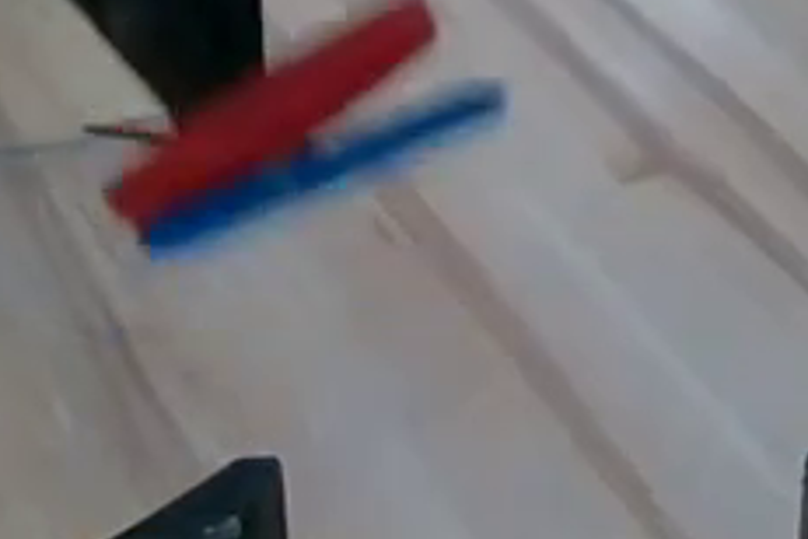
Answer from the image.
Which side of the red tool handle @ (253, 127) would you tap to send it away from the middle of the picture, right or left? right
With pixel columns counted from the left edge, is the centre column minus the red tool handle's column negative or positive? positive
